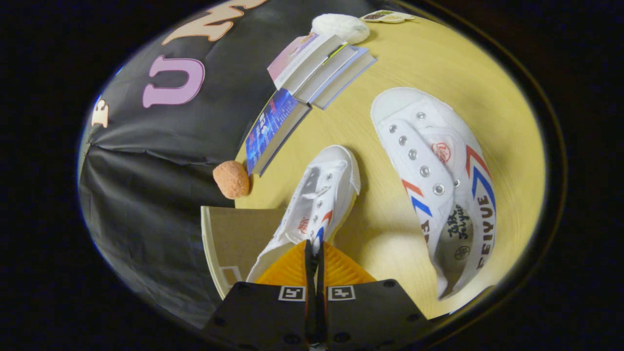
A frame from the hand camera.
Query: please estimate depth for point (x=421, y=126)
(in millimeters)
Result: 117 mm
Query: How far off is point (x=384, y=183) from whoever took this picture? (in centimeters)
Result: 18 cm
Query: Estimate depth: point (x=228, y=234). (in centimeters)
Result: 20 cm
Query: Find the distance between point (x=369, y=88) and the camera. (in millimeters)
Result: 207 mm
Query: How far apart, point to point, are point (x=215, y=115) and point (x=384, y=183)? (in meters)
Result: 0.77 m
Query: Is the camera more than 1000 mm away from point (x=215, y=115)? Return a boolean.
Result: false
